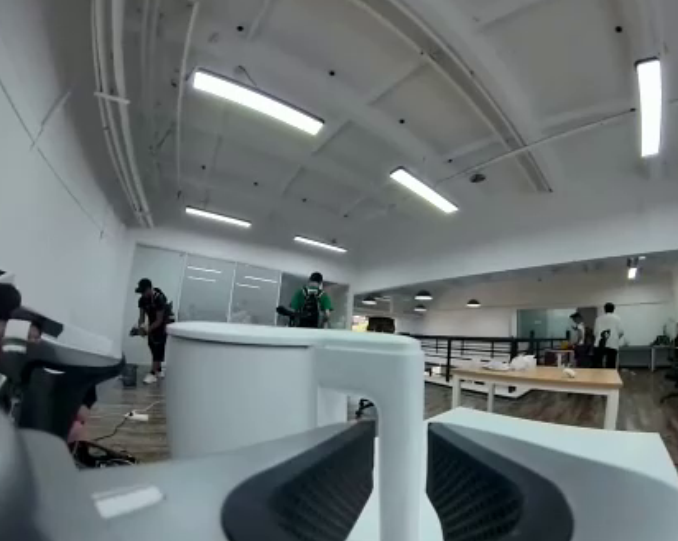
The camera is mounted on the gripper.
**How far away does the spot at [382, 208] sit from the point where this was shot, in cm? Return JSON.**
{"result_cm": 491.3}

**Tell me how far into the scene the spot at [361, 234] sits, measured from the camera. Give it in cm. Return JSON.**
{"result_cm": 635.0}

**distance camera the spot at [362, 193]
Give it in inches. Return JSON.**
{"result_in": 173.3}

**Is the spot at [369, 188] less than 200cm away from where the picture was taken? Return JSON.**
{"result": false}

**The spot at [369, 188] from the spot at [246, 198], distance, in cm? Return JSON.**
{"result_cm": 248.2}

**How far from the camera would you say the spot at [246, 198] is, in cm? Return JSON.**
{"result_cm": 499.9}

